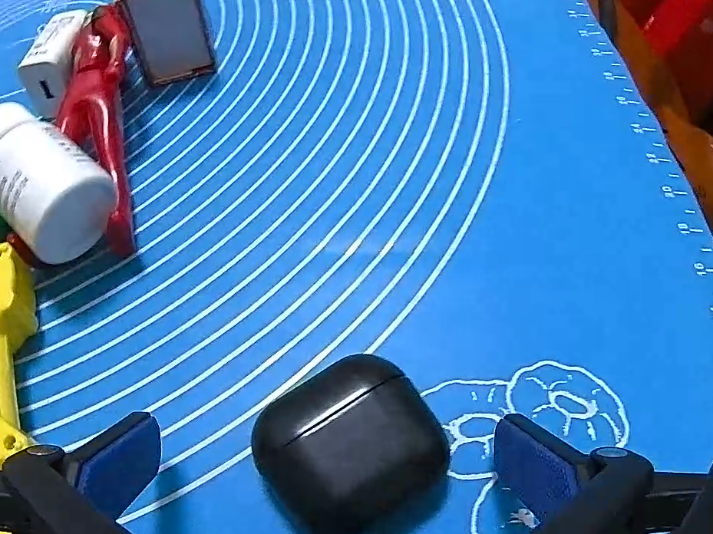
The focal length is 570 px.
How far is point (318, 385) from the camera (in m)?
0.151
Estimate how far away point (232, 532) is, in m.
0.151
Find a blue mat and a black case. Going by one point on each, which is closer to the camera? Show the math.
Blue mat: pixel (415, 133), depth ≈ 23.0 cm
Black case: pixel (351, 444), depth ≈ 14.2 cm
Depths: 14.2 < 23.0
Closer: black case
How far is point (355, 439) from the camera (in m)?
0.142
